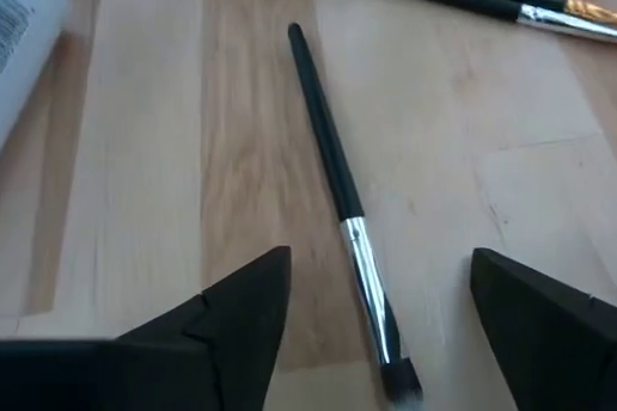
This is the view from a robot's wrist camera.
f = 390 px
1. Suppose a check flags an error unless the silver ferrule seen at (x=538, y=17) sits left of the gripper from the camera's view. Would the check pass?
no
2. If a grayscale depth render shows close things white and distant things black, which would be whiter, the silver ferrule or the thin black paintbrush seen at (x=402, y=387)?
the thin black paintbrush
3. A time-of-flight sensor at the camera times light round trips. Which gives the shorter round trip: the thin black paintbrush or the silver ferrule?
the thin black paintbrush
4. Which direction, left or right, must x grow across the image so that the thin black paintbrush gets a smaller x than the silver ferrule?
right
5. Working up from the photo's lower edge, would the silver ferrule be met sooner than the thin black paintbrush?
no
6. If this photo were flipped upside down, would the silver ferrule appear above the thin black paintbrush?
no
